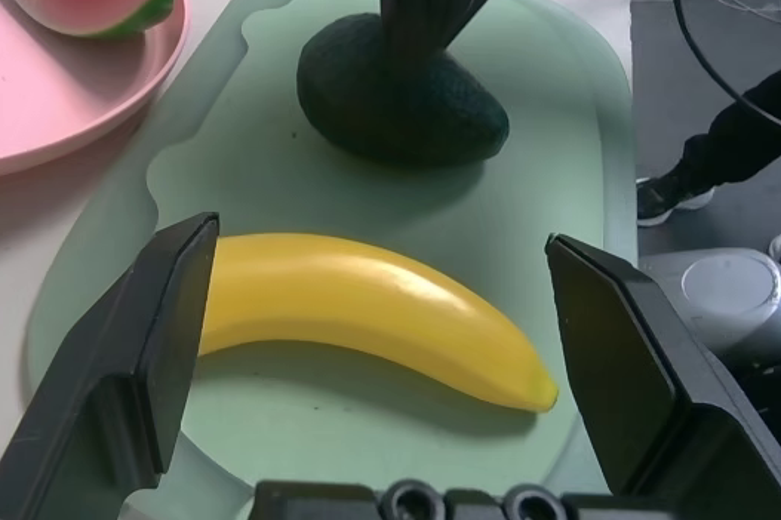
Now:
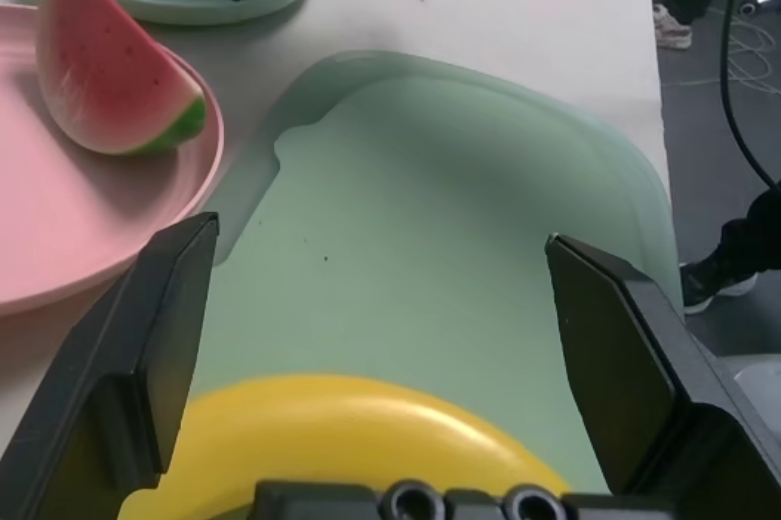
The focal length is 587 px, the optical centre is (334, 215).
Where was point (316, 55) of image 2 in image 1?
out of view
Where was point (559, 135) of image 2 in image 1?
[527, 24]
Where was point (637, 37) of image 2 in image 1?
out of view
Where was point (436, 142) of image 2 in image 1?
hidden
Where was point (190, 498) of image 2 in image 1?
hidden
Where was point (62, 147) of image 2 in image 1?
[23, 24]
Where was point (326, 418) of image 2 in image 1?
[294, 269]
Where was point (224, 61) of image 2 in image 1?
out of view
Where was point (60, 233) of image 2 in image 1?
[26, 108]
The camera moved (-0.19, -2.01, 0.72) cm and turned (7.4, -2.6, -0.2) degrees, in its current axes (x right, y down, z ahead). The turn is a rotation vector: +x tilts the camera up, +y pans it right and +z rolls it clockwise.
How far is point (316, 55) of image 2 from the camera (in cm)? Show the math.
In image 1: out of view, so can't triangulate
Estimated depth ≈ 36.0 cm
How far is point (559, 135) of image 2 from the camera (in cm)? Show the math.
In image 1: (527, 24)
Lens distortion: small
Without the rotation = (527, 24) rotated by (-7.4, 2.6, 0.2) degrees = (551, 103)
Parallax in y = 103 − 135 = -32 px
Pixels from centre = 103 − 215 = -112 px
Depth = (focal length × move down − pixels from centre × move ahead) / parallax = (587 × (-2.01) − (-112) × 0.72) / (-32) = (-1179.87 − (-80.64)) / (-32) = -1099.23 / (-32) = 34.4 cm
